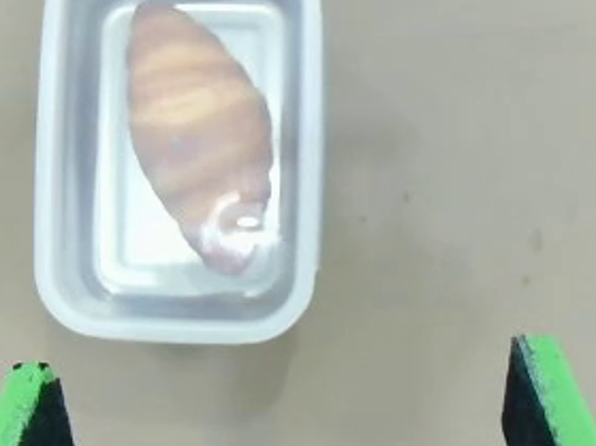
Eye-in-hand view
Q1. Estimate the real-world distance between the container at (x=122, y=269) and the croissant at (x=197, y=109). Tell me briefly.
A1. ~10.3 centimeters

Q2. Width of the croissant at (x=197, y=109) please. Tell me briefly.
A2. About 6.8 centimeters across.

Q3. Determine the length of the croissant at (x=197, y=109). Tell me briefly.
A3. It's about 12.5 centimeters long.

